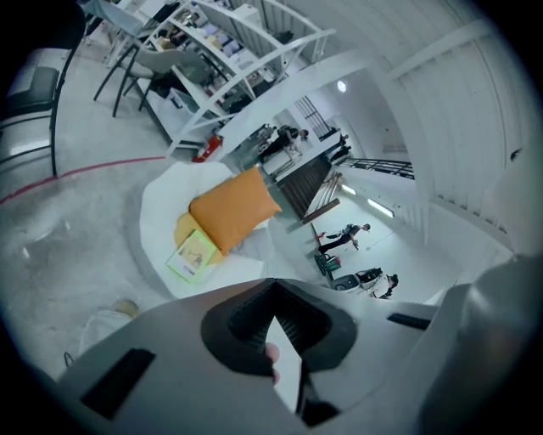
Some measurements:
How far does the camera sit from pixel (357, 126)?
a. 24.09 metres b. 13.78 metres c. 4.51 metres d. 7.88 metres
-> c
Not the pixel distance, the real one: how far is pixel (327, 120) from pixel (226, 177)?
a. 2.20 metres b. 6.43 metres c. 10.99 metres d. 3.76 metres
-> b
is pixel (230, 200) closer than 0.4 metres to the camera
a. No b. Yes
-> a
Pixel (360, 152) from pixel (357, 126), distance?
a. 1.23 metres b. 0.69 metres c. 3.91 metres d. 2.19 metres
-> a
Would you say pixel (226, 177) or pixel (384, 161) is farther from the camera?
a. pixel (384, 161) b. pixel (226, 177)
-> a
Compute the norm of the vector from pixel (230, 200) to pixel (299, 227).
a. 7.35 metres b. 16.11 metres c. 35.30 metres d. 3.36 metres
-> d
Guess how far pixel (299, 227) is from the lens.
a. 2.58 metres b. 3.87 metres c. 5.83 metres
-> b
Need depth of pixel (360, 152) from the camera.
a. 4.98 metres b. 8.58 metres
-> a
